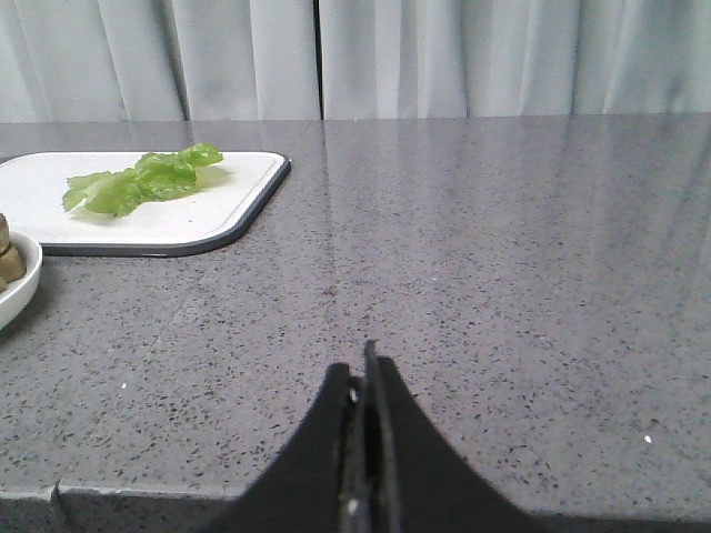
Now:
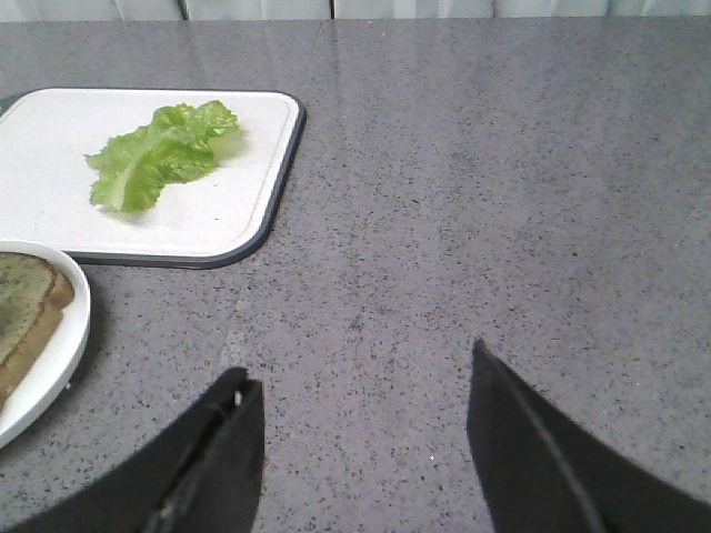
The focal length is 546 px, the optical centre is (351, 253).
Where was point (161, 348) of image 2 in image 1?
[109, 311]
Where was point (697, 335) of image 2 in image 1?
[701, 294]
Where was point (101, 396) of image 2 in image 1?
[29, 348]
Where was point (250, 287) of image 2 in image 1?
[217, 268]
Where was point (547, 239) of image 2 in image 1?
[530, 234]
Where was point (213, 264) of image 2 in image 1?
[181, 252]
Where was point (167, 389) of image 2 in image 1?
[107, 340]
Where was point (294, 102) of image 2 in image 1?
[281, 157]
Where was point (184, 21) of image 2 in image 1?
[185, 121]
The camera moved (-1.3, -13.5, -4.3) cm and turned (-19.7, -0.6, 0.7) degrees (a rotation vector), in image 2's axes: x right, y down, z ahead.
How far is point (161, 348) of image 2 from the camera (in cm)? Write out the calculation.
In image 1: (109, 311)
Lens distortion: small
Without the rotation = (109, 311) rotated by (19.7, 0.6, -0.7) degrees = (110, 124)
Disparity in y = 124 - 348 = -224 px
Pixels from centre = 124 - 253 = -129 px
Depth = (focal length * move down - pixels from centre * move ahead) / disparity = (546 * (-13.5) - (-129) * (-4.3)) / (-224) = (-7371 - 554.7) / (-224) = -7925.7 / (-224) = 35.4 cm
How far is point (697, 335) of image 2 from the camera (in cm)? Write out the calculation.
In image 1: (701, 294)
Lens distortion: small
Without the rotation = (701, 294) rotated by (19.7, 0.6, -0.7) degrees = (721, 98)
Disparity in y = 98 - 335 = -237 px
Pixels from centre = 98 - 253 = -155 px
Depth = (focal length * move down - pixels from centre * move ahead) / disparity = (546 * (-13.5) - (-155) * (-4.3)) / (-237) = (-7371 - 666.5) / (-237) = -8037.5 / (-237) = 33.9 cm
